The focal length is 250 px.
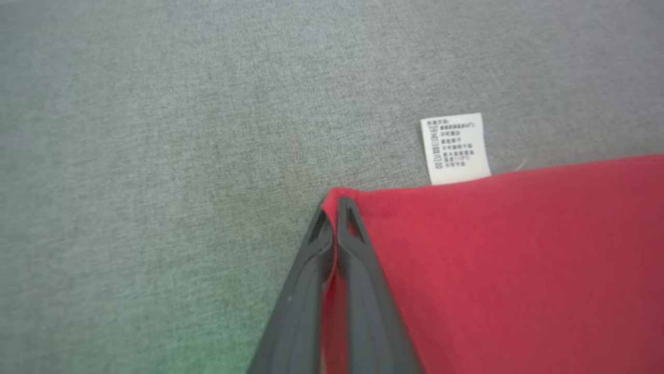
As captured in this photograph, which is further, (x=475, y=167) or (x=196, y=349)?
(x=475, y=167)

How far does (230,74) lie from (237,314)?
0.100 m

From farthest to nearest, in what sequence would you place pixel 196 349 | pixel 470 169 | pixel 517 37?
1. pixel 517 37
2. pixel 470 169
3. pixel 196 349

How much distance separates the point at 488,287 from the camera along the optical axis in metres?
0.096

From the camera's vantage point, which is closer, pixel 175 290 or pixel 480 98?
pixel 175 290

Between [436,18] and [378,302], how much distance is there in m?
0.143

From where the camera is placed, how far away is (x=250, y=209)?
9.7cm

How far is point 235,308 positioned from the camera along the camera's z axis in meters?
0.089

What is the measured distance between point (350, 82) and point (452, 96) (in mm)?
47

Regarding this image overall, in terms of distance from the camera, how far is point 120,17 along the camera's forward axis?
0.121 meters

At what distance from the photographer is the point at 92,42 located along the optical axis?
0.116m

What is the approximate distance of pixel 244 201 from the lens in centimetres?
9.8

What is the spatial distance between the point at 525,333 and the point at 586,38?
16.3 centimetres

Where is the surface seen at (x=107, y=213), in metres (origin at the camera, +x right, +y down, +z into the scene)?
(-0.087, 0.006, 0.095)

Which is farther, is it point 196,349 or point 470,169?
point 470,169

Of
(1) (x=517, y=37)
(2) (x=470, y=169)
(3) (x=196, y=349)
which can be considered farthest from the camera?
(1) (x=517, y=37)

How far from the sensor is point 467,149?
0.353 ft

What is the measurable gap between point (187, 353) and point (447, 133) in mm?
132

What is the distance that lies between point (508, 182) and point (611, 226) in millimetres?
52

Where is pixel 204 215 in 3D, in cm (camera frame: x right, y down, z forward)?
(-4.9, 0.7, 9.6)

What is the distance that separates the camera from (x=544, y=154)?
0.110 m

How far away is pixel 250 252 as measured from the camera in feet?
0.307

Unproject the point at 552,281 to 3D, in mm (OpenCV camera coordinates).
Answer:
(90, 34, 99)
